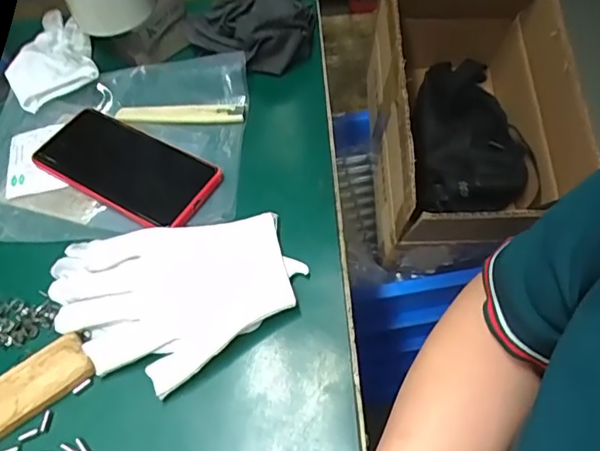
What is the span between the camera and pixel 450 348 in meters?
0.309

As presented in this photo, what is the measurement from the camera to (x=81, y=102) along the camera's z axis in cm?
50.2

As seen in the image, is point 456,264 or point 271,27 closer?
point 271,27

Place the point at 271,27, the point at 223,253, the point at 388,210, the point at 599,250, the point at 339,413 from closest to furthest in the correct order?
1. the point at 599,250
2. the point at 339,413
3. the point at 223,253
4. the point at 271,27
5. the point at 388,210

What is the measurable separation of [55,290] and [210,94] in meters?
0.226

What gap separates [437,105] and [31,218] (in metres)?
0.493

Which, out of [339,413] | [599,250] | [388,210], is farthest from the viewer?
[388,210]

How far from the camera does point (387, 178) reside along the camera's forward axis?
2.061ft

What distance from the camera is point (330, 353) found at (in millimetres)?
352

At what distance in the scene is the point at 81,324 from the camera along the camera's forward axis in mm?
374

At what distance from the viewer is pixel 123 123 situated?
483 millimetres

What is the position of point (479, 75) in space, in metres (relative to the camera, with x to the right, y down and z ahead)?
(0.262, -0.219, 0.756)

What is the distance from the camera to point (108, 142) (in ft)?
1.521

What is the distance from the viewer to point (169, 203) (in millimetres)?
420

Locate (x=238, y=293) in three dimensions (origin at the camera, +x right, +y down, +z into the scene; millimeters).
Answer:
(-44, 48, 369)

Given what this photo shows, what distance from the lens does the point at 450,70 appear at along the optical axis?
2.511 ft

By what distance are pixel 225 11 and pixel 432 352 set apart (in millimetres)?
391

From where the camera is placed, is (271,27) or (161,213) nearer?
(161,213)

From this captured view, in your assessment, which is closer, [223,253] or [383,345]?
[223,253]

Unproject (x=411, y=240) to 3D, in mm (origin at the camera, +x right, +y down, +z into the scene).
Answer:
(122, 17, 571)

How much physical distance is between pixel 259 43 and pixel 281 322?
0.274 metres

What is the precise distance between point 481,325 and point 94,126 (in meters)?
0.374

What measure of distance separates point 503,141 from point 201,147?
1.352 feet
